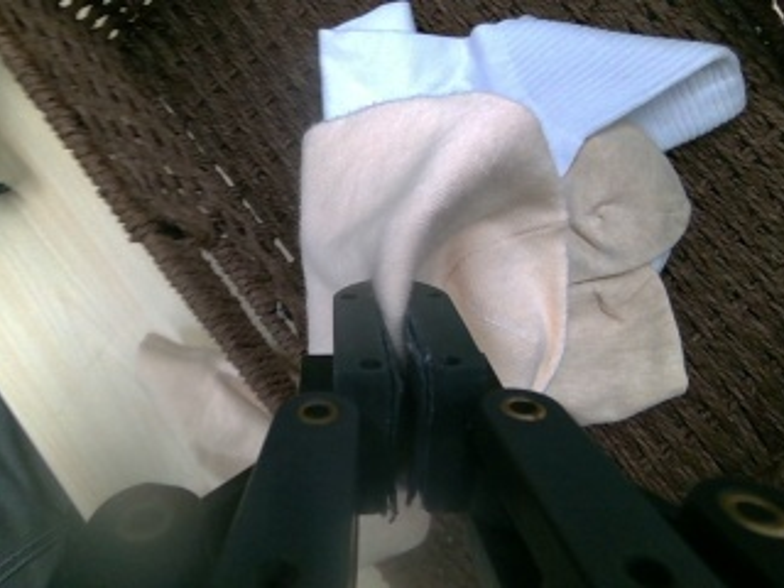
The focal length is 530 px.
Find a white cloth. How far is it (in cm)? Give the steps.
Position in the image: (594, 79)
Edges: (320, 62), (722, 121)
Size in the image = √((722 - 320)² + (121 - 62)²) = 406 px
Actual size ≈ 18.7 cm
Distance from the camera = focal length × actual size / size in the image = 530 × 18.7 / 406 = 24.4 cm
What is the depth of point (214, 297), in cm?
18.3
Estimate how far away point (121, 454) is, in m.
0.309
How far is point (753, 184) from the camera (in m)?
0.243
